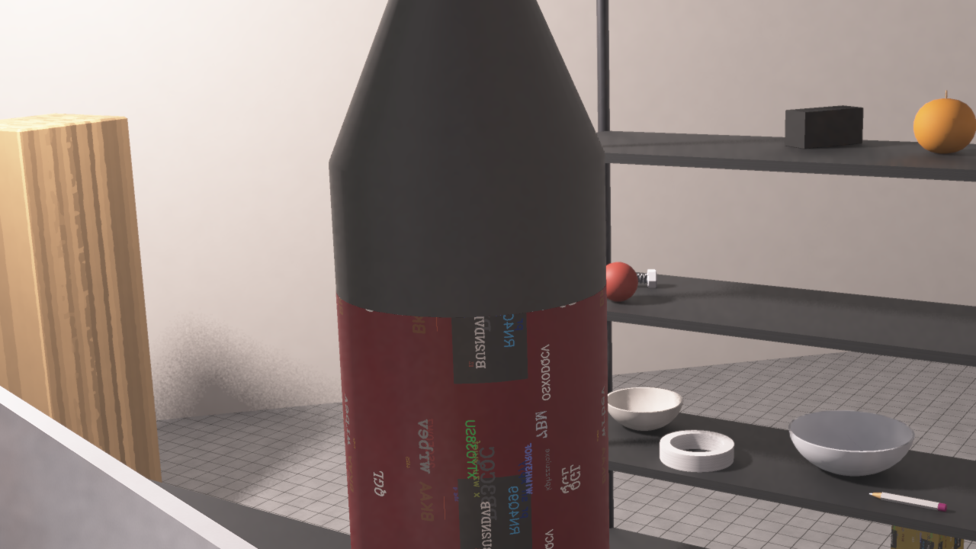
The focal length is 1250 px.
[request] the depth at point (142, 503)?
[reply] I'd estimate 0.40 metres.
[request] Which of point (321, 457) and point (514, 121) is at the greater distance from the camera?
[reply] point (321, 457)
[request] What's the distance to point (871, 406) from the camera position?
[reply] The depth is 3.36 metres.
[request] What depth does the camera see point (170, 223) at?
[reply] I'd say 3.32 metres.
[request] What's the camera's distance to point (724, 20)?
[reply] Maybe 3.54 metres.
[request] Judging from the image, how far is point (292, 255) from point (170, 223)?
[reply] It comes to 0.33 metres.
